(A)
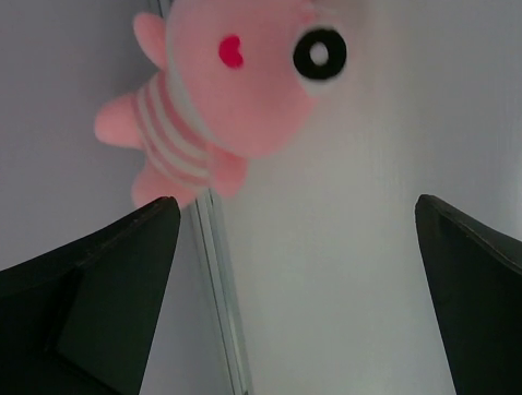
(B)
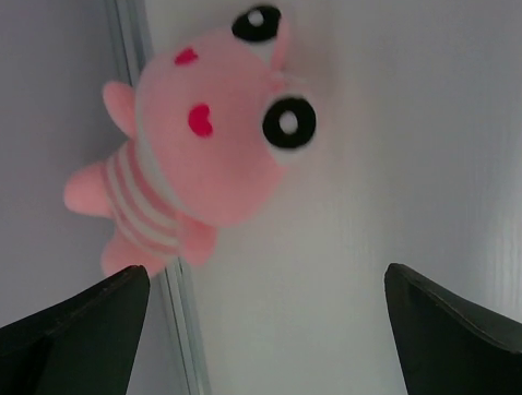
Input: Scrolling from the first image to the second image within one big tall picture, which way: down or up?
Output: up
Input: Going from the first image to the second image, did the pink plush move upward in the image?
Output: no
